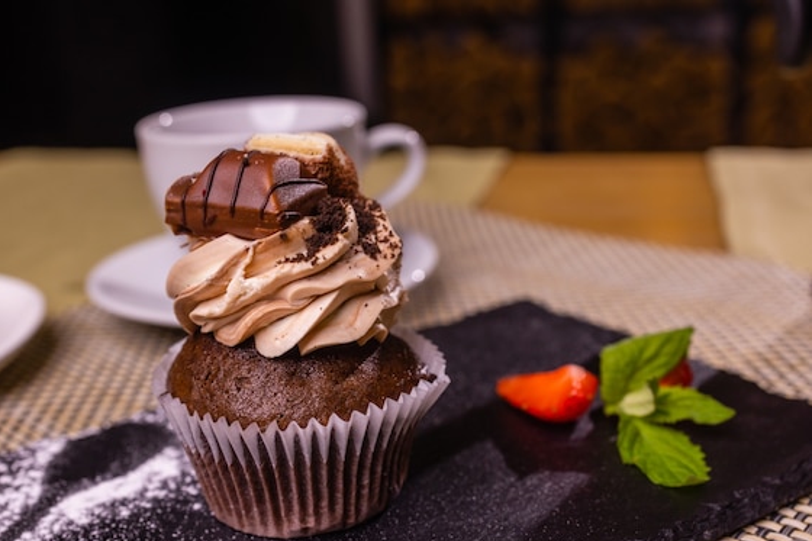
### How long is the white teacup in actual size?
11.4 cm

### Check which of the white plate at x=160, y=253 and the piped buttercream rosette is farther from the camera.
The white plate

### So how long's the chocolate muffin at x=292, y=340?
10.5 cm

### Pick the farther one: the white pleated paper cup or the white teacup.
The white teacup

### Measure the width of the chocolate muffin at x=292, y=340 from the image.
7.1 cm

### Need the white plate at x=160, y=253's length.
13.4 cm

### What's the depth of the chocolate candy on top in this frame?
34.7 cm

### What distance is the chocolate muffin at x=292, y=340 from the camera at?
35.1 cm

